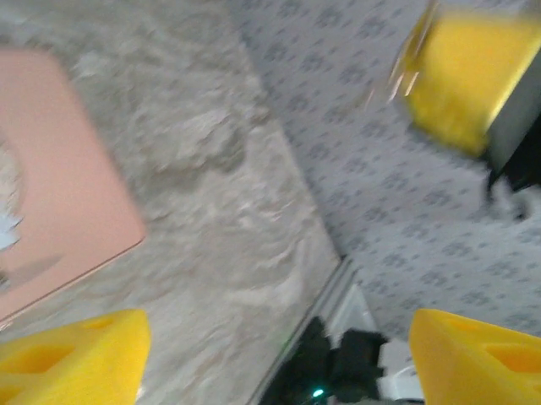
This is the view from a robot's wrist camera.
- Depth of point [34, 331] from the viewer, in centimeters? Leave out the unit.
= 28.1
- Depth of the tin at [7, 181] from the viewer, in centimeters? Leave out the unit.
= 22.2
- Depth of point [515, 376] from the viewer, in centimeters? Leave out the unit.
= 5.8
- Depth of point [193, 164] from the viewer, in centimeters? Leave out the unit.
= 47.6
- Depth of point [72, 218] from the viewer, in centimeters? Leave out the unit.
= 24.9
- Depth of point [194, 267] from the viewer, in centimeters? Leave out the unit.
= 43.1
